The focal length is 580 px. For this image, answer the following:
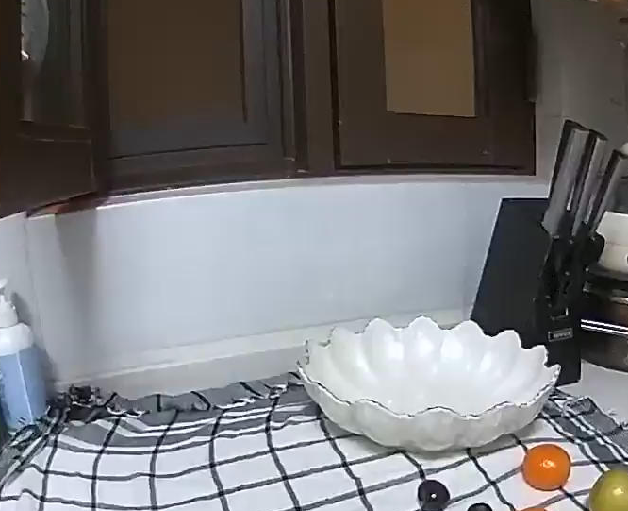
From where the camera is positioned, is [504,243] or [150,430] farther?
[504,243]

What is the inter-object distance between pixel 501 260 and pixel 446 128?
0.827 ft

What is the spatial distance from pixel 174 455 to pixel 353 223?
38.0cm

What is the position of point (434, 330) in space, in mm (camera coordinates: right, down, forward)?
(157, 95, 743)

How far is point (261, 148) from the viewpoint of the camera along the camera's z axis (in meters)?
0.866

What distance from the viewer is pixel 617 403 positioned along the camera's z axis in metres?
0.630

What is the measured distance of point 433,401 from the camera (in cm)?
65.4

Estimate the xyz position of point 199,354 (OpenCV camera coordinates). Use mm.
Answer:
(-146, 123, 719)

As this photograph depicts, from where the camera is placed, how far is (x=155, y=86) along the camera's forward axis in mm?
807

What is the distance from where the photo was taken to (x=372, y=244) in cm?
78.7

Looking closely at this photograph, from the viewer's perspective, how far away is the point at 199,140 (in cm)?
83.9

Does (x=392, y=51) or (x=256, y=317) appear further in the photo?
(x=392, y=51)

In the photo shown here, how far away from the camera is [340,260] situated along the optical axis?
77.4 centimetres

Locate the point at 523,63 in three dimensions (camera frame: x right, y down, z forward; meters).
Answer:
(0.343, -0.336, 0.900)

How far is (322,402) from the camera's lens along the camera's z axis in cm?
55.4

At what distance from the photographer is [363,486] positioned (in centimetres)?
48.9

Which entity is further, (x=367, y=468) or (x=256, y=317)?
(x=256, y=317)

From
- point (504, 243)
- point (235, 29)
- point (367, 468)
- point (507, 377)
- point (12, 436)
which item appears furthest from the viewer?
point (235, 29)

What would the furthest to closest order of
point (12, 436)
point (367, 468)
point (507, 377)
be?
point (507, 377) → point (12, 436) → point (367, 468)

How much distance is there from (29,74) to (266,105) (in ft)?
1.216

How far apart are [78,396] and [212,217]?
0.271 metres

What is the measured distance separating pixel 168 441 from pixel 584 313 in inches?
22.93

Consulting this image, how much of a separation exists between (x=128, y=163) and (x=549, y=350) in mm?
622
